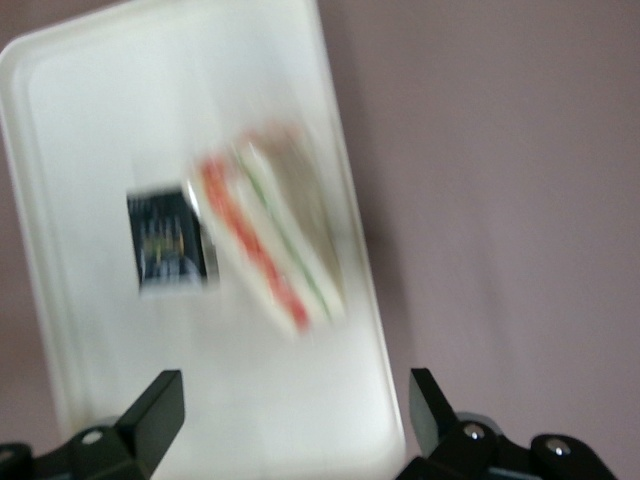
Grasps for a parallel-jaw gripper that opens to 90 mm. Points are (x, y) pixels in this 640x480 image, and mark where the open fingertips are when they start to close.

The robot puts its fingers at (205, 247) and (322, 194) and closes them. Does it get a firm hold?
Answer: Yes

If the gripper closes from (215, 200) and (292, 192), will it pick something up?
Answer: No

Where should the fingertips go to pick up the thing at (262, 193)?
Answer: [[227, 275], [324, 186]]

